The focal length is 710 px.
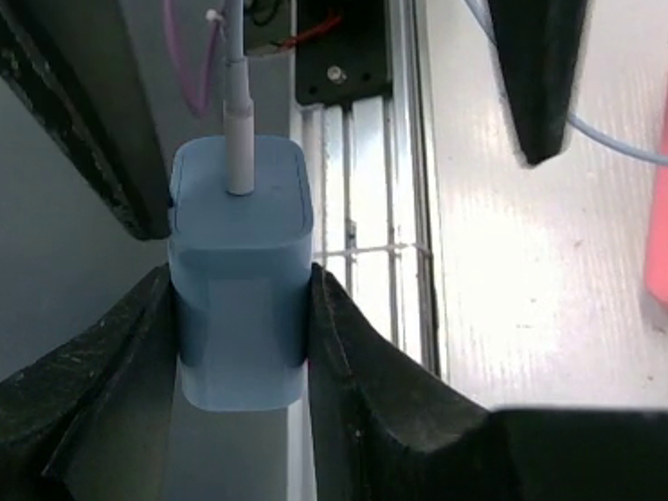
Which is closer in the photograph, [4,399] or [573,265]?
[4,399]

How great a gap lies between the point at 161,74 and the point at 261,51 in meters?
0.100

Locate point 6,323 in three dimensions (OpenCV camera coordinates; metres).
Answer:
(-0.279, 0.062, 0.584)

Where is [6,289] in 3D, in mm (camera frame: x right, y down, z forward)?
(-285, 34, 594)

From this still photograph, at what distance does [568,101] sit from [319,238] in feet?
1.205

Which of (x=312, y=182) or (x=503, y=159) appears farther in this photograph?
(x=312, y=182)

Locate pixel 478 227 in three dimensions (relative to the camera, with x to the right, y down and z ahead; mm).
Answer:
(84, -14, 430)

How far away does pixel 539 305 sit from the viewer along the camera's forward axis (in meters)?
0.404

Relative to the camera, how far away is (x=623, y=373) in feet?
1.240

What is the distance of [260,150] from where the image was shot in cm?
14.3

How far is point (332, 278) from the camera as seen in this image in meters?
0.134

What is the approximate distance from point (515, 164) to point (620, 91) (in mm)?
70

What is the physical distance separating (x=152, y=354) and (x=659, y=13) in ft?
1.338

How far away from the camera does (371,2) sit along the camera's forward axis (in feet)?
1.611

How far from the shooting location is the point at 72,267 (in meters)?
0.564

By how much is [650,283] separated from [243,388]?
0.272 meters

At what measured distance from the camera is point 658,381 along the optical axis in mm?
371

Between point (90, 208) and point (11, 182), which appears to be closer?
point (90, 208)

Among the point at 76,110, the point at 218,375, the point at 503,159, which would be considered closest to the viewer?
the point at 76,110

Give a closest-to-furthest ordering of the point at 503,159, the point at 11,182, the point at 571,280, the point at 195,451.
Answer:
1. the point at 571,280
2. the point at 503,159
3. the point at 195,451
4. the point at 11,182

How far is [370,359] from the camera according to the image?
95 millimetres

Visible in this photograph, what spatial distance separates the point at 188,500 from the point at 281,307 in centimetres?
37.7

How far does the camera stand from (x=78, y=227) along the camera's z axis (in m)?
0.574
